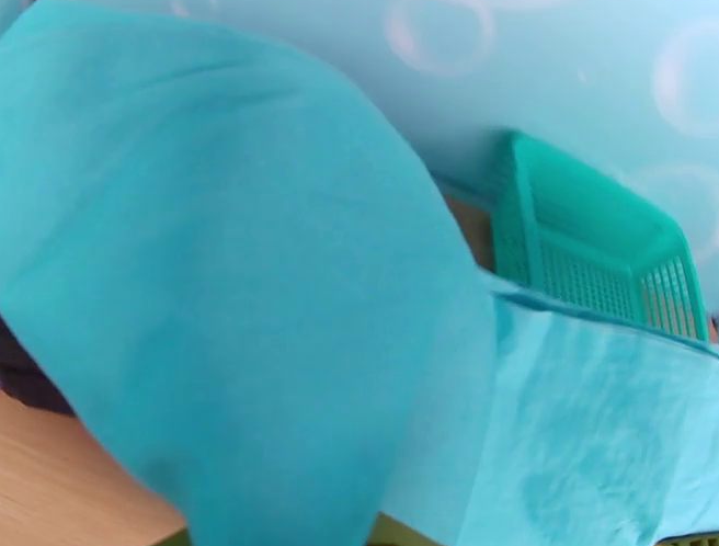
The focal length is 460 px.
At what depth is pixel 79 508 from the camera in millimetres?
251

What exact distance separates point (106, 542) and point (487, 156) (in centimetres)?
52.3

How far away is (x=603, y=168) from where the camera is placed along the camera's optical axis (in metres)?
0.483

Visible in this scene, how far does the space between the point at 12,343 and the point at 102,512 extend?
0.448 feet

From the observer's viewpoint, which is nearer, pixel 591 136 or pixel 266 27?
pixel 266 27

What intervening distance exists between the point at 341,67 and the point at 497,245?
24.4cm

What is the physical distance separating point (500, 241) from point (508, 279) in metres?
0.050

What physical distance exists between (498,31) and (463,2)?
1.71 inches

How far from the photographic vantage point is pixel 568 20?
334 mm

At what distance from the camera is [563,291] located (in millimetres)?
507

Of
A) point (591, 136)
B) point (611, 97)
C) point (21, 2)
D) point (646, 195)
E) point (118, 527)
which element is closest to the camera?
point (118, 527)

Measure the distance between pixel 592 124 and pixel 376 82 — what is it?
0.788 feet

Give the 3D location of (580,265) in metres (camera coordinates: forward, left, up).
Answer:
(0.540, -0.286, 0.011)

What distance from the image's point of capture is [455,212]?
0.500 metres

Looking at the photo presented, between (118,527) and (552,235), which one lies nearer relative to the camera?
(118,527)

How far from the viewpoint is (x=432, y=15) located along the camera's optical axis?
1.182ft

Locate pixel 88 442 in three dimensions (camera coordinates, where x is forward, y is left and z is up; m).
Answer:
(0.275, 0.194, -0.123)

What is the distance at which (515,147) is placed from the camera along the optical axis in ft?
1.422

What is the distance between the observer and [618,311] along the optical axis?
539mm

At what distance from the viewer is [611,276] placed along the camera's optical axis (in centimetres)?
56.0

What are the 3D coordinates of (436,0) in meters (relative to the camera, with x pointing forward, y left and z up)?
(0.346, -0.074, 0.237)

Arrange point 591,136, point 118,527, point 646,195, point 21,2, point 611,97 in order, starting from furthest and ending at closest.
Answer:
point 646,195
point 591,136
point 611,97
point 21,2
point 118,527

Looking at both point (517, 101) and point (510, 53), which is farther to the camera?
point (517, 101)
